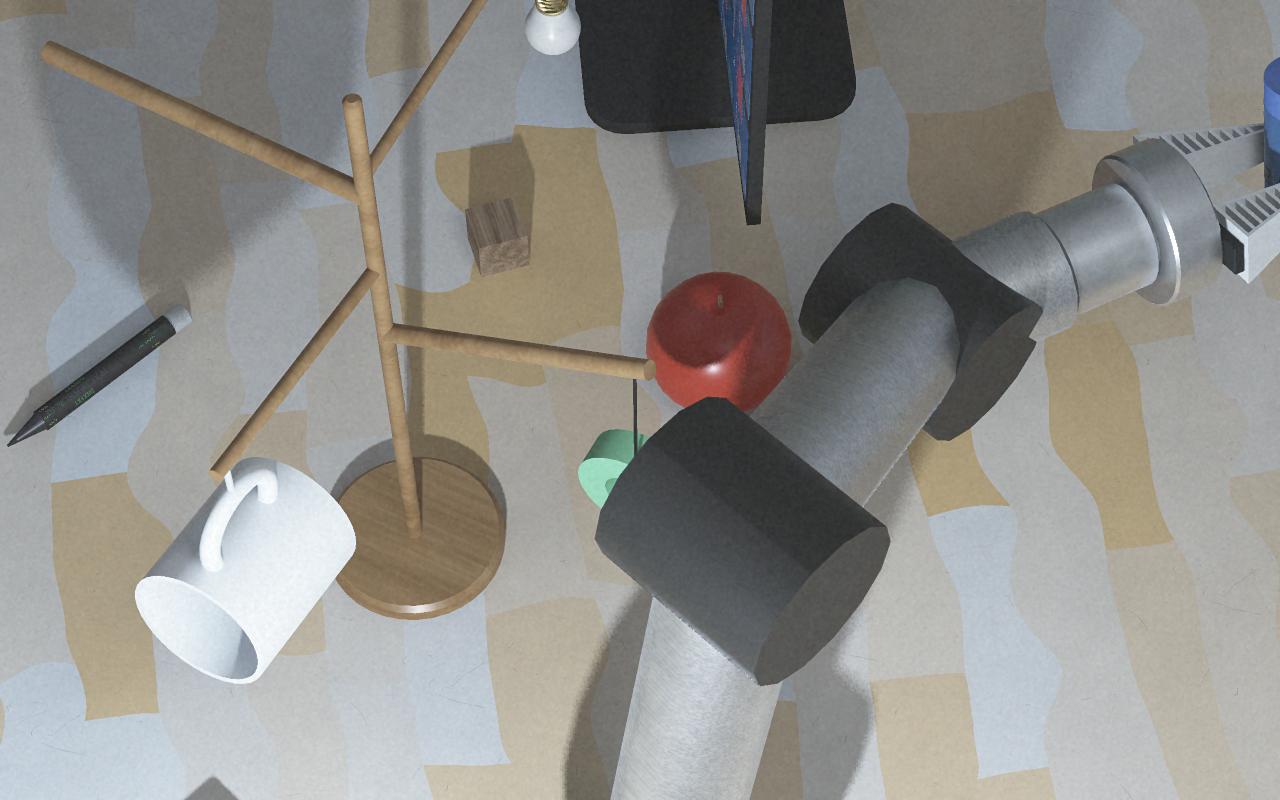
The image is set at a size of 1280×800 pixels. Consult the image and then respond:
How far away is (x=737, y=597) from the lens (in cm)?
111.1

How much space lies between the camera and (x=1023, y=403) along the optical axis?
1.661 metres

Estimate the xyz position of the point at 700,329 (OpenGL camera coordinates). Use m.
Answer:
(0.034, 0.040, -1.600)

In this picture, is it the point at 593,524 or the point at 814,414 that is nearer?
the point at 814,414

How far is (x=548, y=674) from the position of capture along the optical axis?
1569 millimetres

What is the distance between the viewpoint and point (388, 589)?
1.582 m

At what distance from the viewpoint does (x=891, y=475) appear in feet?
5.366

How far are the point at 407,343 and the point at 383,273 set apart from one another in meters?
0.049

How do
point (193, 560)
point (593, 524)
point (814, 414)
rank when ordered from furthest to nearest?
point (593, 524)
point (193, 560)
point (814, 414)

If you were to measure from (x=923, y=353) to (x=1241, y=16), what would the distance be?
617 mm

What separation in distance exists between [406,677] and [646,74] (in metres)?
0.434

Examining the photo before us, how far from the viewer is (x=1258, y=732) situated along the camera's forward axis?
1.548 m

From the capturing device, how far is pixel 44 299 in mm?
1703

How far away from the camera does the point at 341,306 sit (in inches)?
53.62

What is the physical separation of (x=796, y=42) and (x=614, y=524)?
0.717m

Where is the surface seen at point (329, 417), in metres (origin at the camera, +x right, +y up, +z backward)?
(-0.181, -0.010, -1.658)

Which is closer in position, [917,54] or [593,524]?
[593,524]

